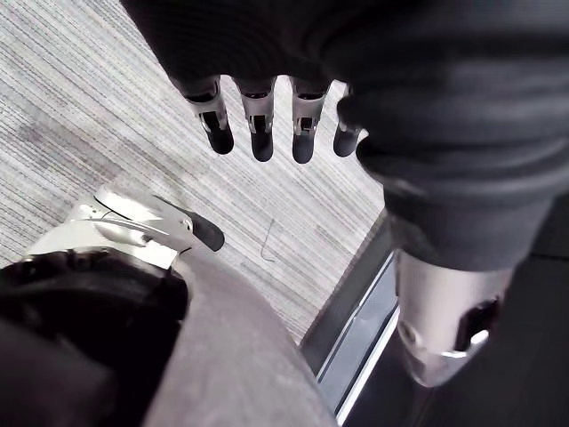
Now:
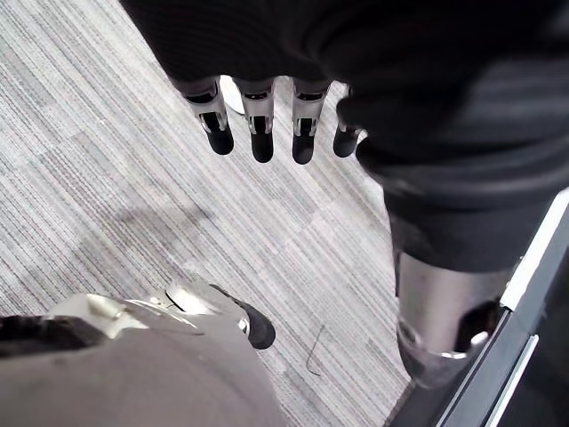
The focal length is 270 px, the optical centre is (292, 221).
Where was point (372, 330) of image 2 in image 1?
[319, 217]
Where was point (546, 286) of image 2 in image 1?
hidden
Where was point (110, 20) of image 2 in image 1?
out of view
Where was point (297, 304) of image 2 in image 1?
[245, 204]
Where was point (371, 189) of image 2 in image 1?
hidden
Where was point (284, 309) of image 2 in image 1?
[233, 210]
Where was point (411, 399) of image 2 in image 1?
[355, 269]
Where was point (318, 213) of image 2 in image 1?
hidden
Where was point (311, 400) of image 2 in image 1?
[269, 281]
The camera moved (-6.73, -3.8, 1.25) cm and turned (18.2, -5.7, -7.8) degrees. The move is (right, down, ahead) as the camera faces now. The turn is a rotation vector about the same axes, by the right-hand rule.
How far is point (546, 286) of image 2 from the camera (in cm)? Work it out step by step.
In image 1: hidden, so can't triangulate
Estimated depth ~ 70.1 cm
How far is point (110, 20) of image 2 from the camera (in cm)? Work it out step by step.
In image 1: out of view, so can't triangulate
Estimated depth ~ 62.2 cm
